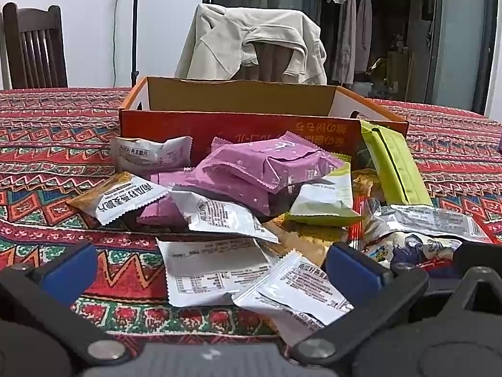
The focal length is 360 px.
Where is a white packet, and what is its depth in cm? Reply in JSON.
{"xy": [206, 214], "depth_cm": 22.8}
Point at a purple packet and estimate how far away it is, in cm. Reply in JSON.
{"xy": [270, 164], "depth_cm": 26.4}
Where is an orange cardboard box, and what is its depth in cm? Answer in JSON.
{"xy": [300, 104], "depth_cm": 58.6}
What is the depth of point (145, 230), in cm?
27.9
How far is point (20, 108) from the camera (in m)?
0.621
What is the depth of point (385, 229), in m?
0.219
